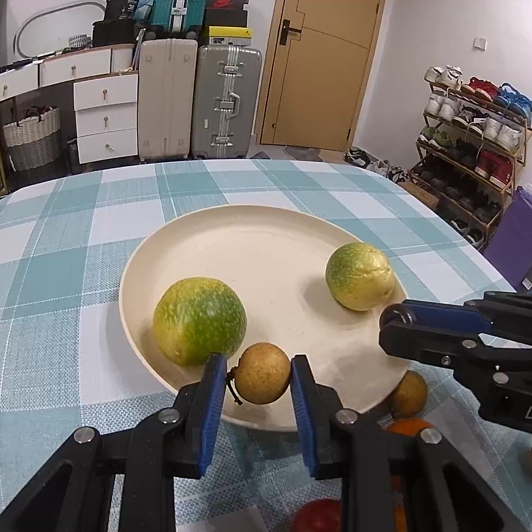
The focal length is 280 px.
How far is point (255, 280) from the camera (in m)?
0.252
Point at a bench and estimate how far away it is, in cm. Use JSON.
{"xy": [35, 257], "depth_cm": 23.7}
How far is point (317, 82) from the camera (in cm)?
215.1
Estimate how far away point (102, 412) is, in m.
0.148
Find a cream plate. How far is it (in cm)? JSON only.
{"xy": [266, 239], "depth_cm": 29.2}
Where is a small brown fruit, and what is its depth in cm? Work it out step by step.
Position in the image: (263, 374)
Edges: (238, 361), (283, 394)
Apparent size = √((283 − 238)² + (394 − 361)²) = 56 px
Real size ≈ 2.5 cm
Depth = focal length × real size / apparent size = 280 × 2.5 / 56 = 12.5 cm
